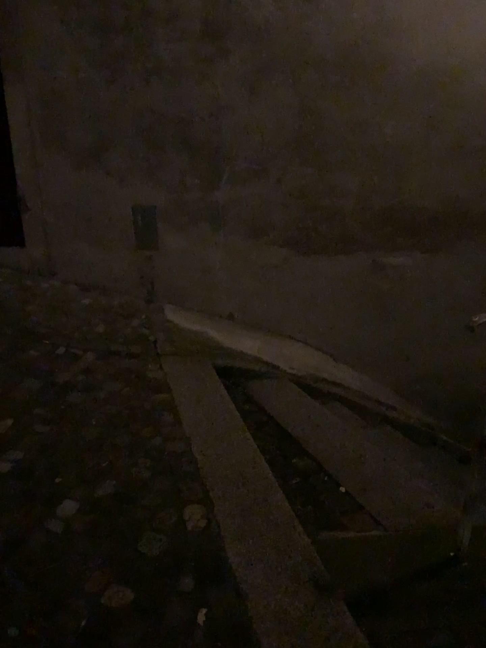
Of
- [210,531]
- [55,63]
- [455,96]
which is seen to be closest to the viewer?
[210,531]

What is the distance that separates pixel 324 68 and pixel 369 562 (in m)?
2.61

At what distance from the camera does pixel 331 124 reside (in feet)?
10.5

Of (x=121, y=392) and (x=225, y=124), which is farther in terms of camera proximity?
(x=225, y=124)

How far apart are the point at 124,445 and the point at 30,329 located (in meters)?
1.25

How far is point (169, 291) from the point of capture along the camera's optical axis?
376 cm

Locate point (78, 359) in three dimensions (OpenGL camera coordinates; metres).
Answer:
(-0.88, -0.23, -2.88)

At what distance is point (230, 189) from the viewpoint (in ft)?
11.3

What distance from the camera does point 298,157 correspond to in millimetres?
3309

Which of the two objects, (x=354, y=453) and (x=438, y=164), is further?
(x=438, y=164)

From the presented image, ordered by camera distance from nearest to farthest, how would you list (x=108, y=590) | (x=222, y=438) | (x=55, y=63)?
(x=108, y=590) < (x=222, y=438) < (x=55, y=63)

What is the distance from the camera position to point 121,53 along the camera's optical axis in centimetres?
324

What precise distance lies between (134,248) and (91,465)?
1.94 metres

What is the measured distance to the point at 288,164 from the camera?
3.34m

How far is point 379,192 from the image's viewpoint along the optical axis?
131 inches

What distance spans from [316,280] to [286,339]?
47cm

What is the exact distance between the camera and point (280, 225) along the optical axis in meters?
3.49

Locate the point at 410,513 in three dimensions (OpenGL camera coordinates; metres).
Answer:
(0.65, -0.76, -2.08)

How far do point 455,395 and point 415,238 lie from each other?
1.15 metres

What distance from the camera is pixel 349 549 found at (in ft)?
6.12

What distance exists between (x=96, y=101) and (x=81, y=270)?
112cm

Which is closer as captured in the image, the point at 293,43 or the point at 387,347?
the point at 293,43

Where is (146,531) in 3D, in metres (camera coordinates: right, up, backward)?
(-0.31, -0.69, -1.74)
